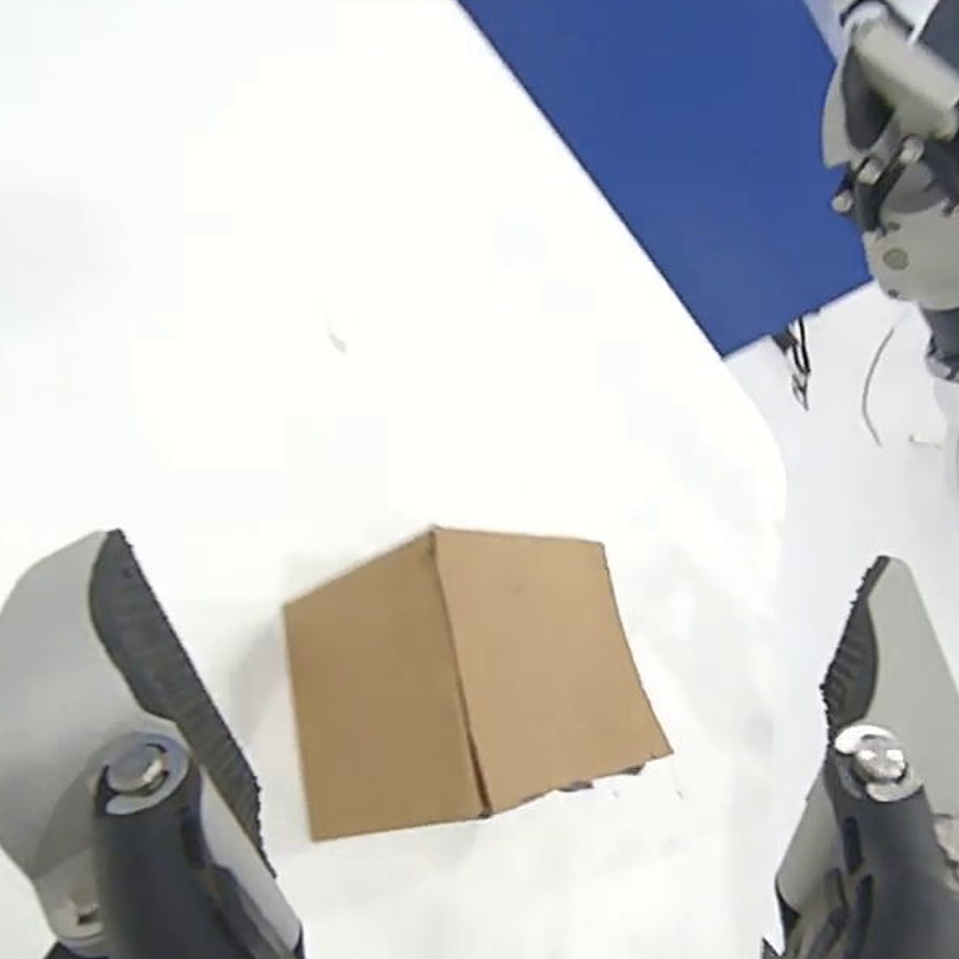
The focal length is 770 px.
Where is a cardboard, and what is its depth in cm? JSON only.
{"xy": [461, 677], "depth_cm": 20.3}
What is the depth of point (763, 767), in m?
0.483
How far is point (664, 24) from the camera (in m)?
0.796
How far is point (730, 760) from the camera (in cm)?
45.4
